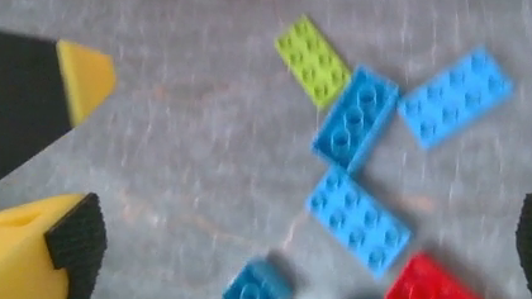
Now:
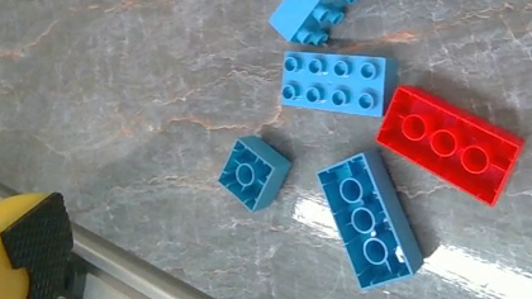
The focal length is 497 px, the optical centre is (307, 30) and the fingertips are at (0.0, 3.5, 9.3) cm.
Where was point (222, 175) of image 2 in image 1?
[227, 291]
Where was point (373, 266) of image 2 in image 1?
out of view
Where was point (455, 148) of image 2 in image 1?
out of view
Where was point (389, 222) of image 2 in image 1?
out of view
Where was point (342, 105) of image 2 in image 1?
[354, 248]
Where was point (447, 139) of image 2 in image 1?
out of view
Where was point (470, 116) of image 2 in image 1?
[471, 297]
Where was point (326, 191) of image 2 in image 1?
out of view
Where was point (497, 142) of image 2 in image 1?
out of view
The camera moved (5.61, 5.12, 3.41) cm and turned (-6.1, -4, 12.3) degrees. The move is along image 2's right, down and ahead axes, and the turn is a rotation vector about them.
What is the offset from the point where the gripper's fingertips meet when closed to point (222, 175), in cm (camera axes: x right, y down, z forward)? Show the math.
In image 1: (227, 291)
Lens distortion: small
With the camera's turn undone = (227, 291) rotated by (6.1, 4, -12.3) degrees = (314, 233)
Shift in x = 314 - 222 = 92 px
Pixels from centre = 314 - 307 = 7 px
Depth = (focal length * move right - pixels from centre * move ahead) / shift = (497 * 5.61 - 7 * 3.41) / 92 = (2788.17 - 23.87) / 92 = 2764.3 / 92 = 30.0 cm
Right of the camera = (x - centre x) * depth / focal length = (222 - 307) * 30.0 / 497 = -5.1 cm
Down from the camera = (y - centre y) * depth / focal length = (175 - 30) * 30.0 / 497 = 8.8 cm
Offset = (right, down, depth) - fingertips = (-5.1, 8.8, 30.0) - (0.0, 3.5, 9.3) = (-5.1, 5.3, 20.7) cm
Between the fingers? no
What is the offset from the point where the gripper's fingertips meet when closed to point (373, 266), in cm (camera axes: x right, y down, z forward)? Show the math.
In image 1: out of view, so can't triangulate
Estimated depth: about 25.9 cm
Right of the camera = (x - centre x) * depth / focal length = (373 - 307) * 25.9 / 497 = 3.4 cm
Down from the camera = (y - centre y) * depth / focal length = (266 - 30) * 25.9 / 497 = 12.3 cm
Offset = (right, down, depth) - fingertips = (3.4, 12.3, 25.9) - (0.0, 3.5, 9.3) = (3.4, 8.8, 16.6) cm
Between the fingers? no
